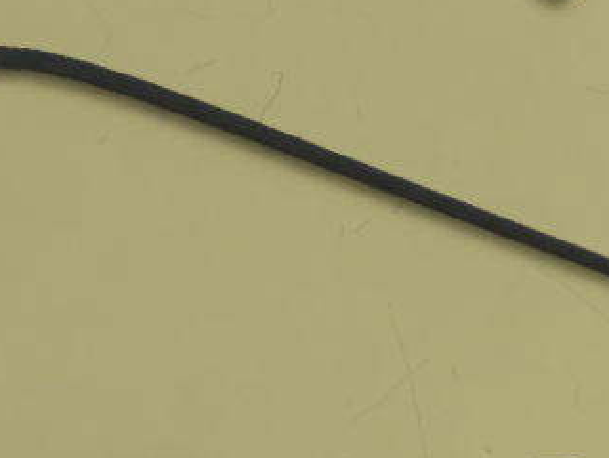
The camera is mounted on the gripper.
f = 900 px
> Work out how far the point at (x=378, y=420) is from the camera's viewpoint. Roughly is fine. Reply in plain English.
Around 261 mm.
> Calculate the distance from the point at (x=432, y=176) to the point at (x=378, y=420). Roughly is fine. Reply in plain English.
Estimated: 84 mm.
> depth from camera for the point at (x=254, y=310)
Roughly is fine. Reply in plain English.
Around 256 mm.
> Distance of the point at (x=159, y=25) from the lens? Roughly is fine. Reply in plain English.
Around 273 mm.
